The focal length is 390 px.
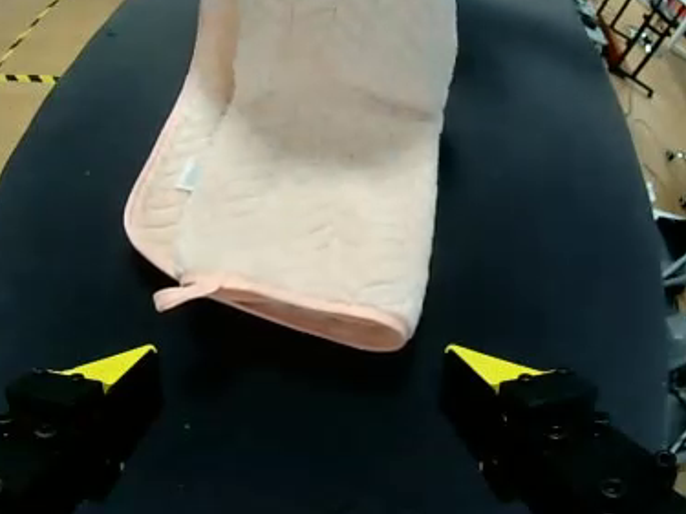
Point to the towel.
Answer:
(317, 121)

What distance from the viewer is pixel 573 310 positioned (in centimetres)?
28.6

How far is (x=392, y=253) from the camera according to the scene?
0.230 metres

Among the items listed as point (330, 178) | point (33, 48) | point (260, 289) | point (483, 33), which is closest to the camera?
point (260, 289)

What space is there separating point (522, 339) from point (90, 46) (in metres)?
0.500

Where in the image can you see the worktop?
[299,483]

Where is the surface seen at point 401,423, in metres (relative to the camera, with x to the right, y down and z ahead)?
(0.040, 0.110, 0.237)

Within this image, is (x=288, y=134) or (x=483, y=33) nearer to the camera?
(x=288, y=134)

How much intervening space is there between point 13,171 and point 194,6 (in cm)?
27.1

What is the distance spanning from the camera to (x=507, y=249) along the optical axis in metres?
0.294

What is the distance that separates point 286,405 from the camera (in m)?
0.230

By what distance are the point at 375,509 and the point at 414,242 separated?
17.6 centimetres

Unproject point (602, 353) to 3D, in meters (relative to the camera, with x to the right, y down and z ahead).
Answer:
(0.227, 0.091, 0.276)

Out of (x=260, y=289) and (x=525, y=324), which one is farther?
(x=525, y=324)

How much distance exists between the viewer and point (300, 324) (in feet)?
0.750

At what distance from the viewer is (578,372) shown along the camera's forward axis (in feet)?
0.877

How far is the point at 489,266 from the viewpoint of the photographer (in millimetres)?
287

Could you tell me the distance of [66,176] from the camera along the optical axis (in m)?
0.254

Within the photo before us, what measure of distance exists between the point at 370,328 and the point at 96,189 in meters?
0.229
